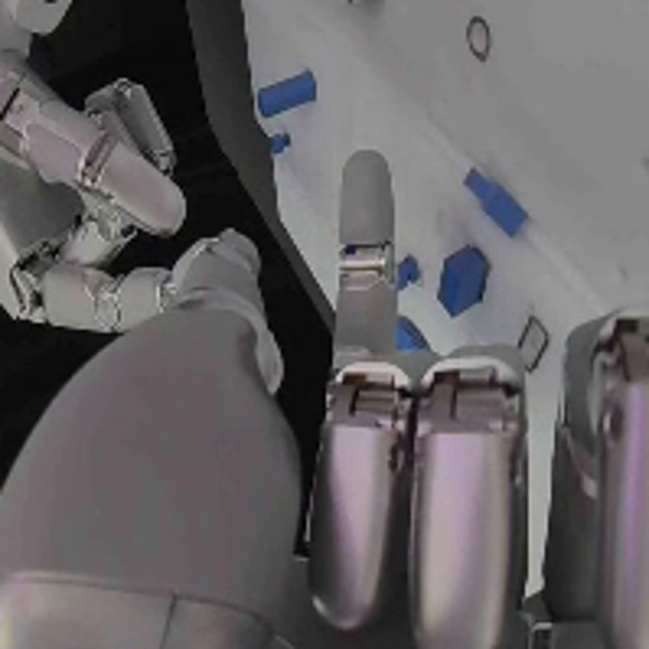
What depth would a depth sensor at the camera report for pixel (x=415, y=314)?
270 mm
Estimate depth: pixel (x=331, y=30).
236 mm
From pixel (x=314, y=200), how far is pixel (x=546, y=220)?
223 mm
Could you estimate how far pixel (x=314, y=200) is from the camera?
344 mm
